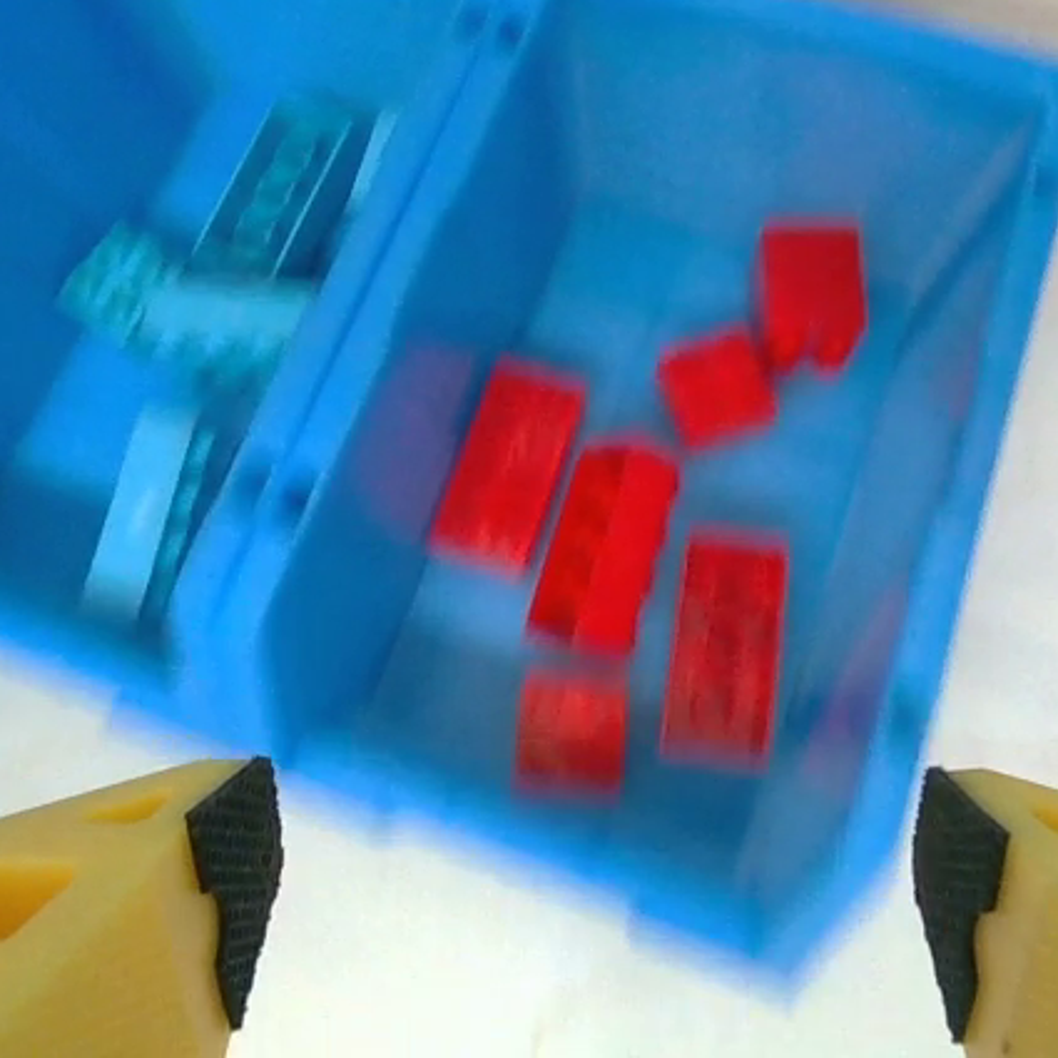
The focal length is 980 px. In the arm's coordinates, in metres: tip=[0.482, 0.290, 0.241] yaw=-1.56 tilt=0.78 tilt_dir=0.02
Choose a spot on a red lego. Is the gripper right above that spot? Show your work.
Red lego: at (526, 421)
Where the gripper would land: (601, 790)
Offset right in the picture: about -0.025 m
Offset up in the picture: about 0.113 m
Picture right, in the arm's axes = (cos(yaw), sin(yaw)) = (cos(-1.56), sin(-1.56)) = (0.011, -1.000)
Picture up, in the arm's axes = (-sin(yaw), cos(yaw)) = (1.000, 0.011)
Move = offset right * picture right + offset up * picture up = -0.025 * (0.011, -1.000) + 0.113 * (1.000, 0.011) = (0.113, 0.026) m
Target = tip + move = (0.482, 0.290) + (0.113, 0.026) = (0.595, 0.316) m
Distance to move = sqrt(0.113^2 + 0.026^2) = 0.116 m
Lined up (within 0.02 m)? 0.116 >= 0.02, so no
